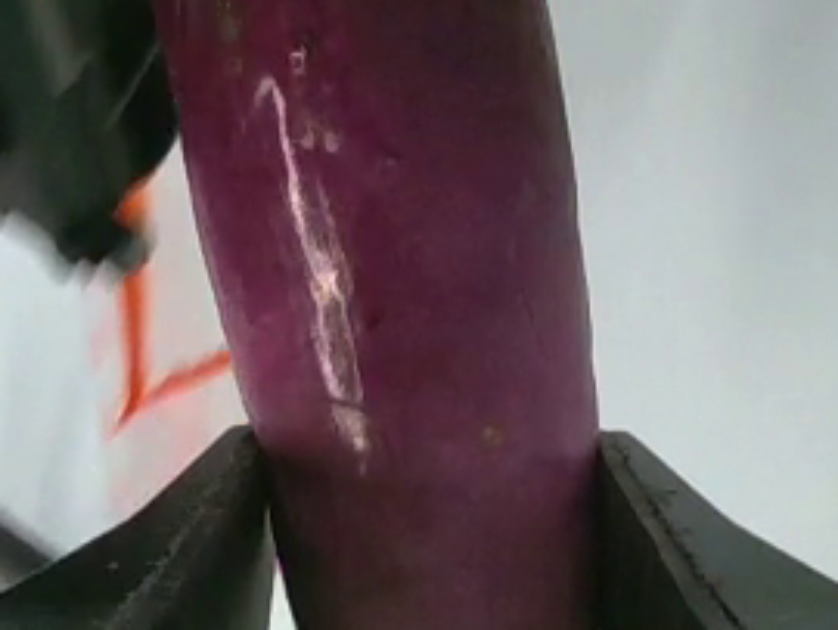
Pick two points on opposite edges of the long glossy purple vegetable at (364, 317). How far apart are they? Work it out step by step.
Actual size: about 3.7 cm
Edge pixels: (230, 343), (581, 276)
Apparent size = sqrt((581 - 230)^2 + (343 - 276)^2) = 357 px
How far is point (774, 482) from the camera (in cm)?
41.6
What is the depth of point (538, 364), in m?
0.122
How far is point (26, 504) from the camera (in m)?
0.696
